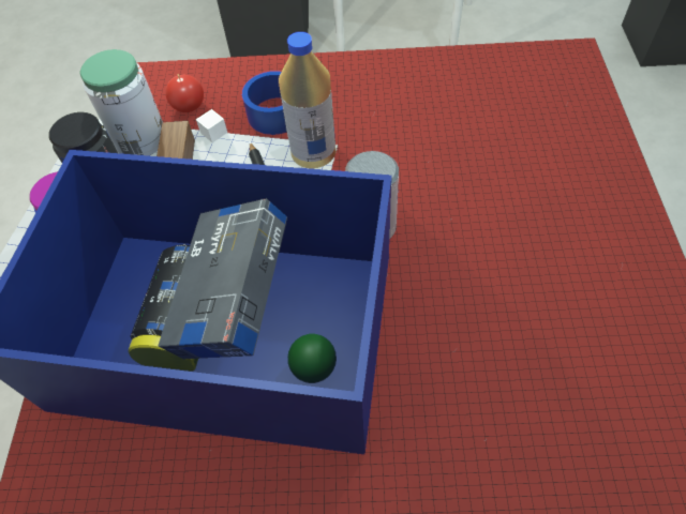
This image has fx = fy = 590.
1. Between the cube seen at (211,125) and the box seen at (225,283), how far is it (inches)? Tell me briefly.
Somewhere around 14.9 in.
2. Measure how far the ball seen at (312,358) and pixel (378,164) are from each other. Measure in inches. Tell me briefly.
roughly 9.8 in
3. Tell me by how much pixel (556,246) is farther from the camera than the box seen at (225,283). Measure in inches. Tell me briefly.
Pixel (556,246) is 7.1 in farther back.
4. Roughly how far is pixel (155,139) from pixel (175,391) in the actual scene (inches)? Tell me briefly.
18.6 in or so.
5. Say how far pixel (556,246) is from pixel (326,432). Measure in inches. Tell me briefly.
I'd say 16.1 in.
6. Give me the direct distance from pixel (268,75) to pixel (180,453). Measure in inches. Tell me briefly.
I'd say 23.0 in.
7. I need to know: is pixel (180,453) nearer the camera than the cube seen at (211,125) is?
Yes
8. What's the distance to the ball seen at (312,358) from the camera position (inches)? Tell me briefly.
It's 26.0 in away.
